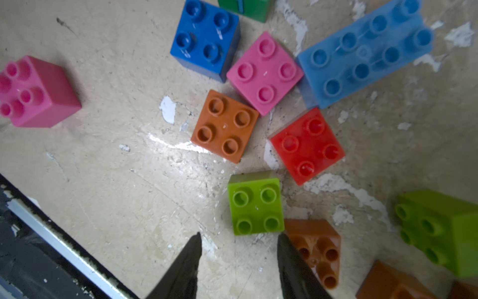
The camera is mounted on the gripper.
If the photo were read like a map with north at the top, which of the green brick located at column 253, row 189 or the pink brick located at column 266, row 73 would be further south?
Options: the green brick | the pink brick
the green brick
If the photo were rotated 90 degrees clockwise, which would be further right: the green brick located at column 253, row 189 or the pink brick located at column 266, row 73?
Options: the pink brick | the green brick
the pink brick
